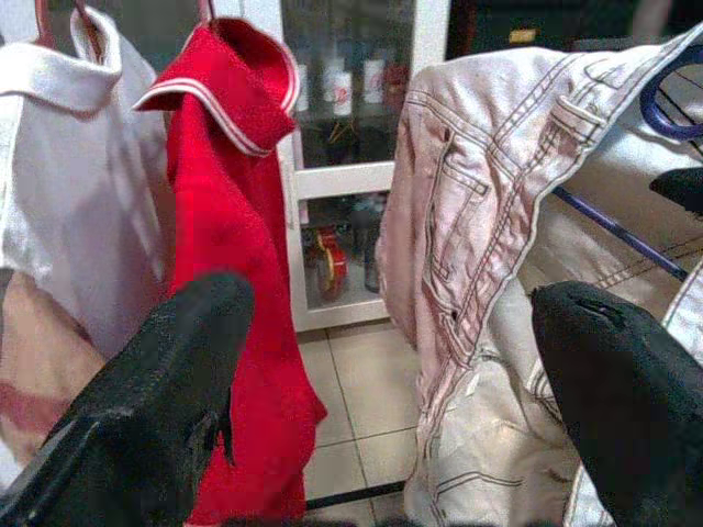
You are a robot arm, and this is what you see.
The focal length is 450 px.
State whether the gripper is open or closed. It is open.
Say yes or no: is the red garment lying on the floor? No, it is hanging.
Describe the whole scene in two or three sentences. Several garments hang in front of the camera, including a white collared one and a red collared one on the left and pale, light-coloured trousers or similar clothing on the right. Behind them is a white-framed cabinet with glass panels standing on a tiled floor. Two dark gripper fingers reach in from the lower left and lower right.
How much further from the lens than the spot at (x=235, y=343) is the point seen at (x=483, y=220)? 231 millimeters
